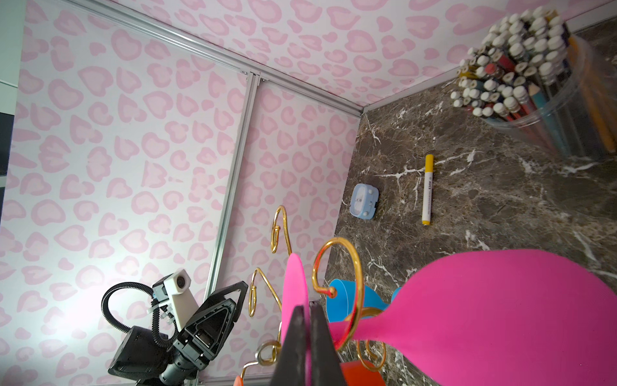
depth from camera for point (197, 74)
A: 0.669 metres B: 0.408 metres C: 0.249 metres D: 0.152 metres

A: 0.669 metres

What's the straight distance from point (149, 266) over to point (376, 85)?
A: 0.878 metres B: 0.572 metres

A: 0.878 metres

Seen from the camera, which is farther off, point (430, 65) or point (149, 266)?
A: point (149, 266) B: point (430, 65)

A: point (149, 266)

Guess how far point (376, 85) is from the lens.
A: 0.395 metres B: 0.642 metres

B: 0.642 metres

Could you tell me how far apart point (387, 181) and point (378, 350) really are?
A: 0.256 metres B: 0.112 metres C: 0.169 metres D: 0.386 metres

D: 0.386 metres

How far does point (477, 66) lie from the point of view of this shot?
A: 0.847 metres B: 0.220 metres C: 0.345 metres D: 0.540 metres

B: 0.220 metres

How far is point (378, 350) from me, looking through this camera?
A: 2.049 metres B: 1.020 metres C: 4.113 metres D: 0.508 metres

D: 0.508 metres

